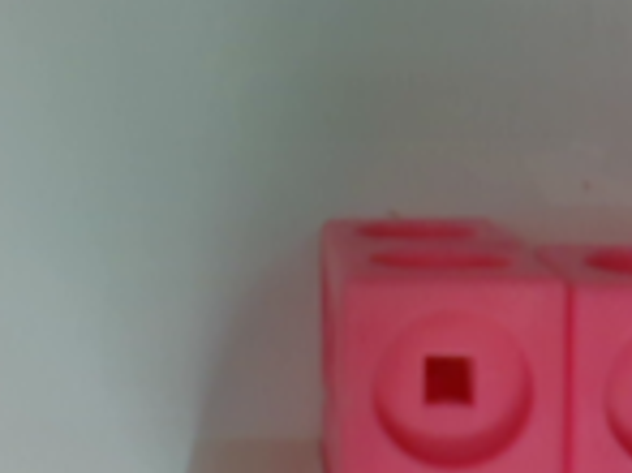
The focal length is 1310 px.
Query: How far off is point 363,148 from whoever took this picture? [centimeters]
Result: 15.0 cm
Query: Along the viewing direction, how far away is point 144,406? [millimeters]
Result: 152 mm
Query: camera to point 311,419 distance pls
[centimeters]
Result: 15.3 cm
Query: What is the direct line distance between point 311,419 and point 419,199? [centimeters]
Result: 2.8 cm
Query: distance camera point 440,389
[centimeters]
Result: 11.6 cm
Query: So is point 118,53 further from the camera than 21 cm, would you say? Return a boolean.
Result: false
